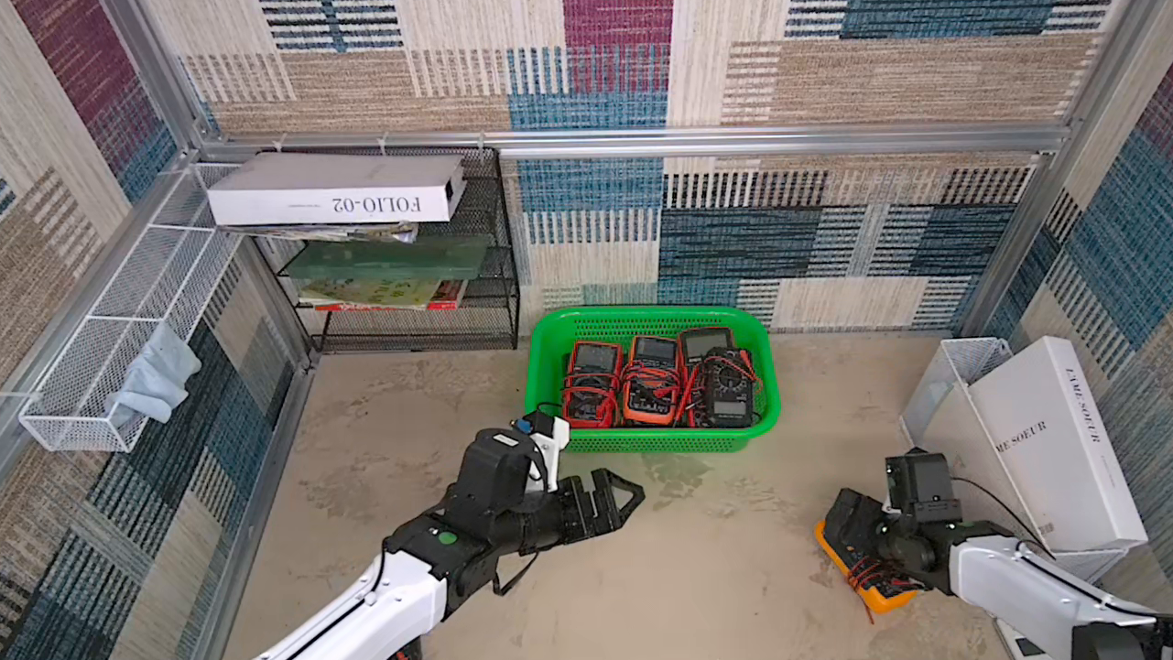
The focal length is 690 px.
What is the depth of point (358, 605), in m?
0.52
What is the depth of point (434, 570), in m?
0.57
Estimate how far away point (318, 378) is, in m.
1.19
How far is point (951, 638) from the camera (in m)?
0.89
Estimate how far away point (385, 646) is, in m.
0.53
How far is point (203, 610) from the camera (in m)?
0.97
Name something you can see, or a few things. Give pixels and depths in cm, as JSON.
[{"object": "red multimeter tilted left", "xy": [594, 371], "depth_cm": 108.3}, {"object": "red ANENG multimeter", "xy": [700, 343], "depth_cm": 108.5}, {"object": "green book on shelf", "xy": [354, 272], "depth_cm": 95.5}, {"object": "black wire shelf rack", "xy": [494, 308], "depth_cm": 103.4}]
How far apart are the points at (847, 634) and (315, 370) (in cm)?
96.2
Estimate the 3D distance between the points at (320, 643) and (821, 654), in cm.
64.1
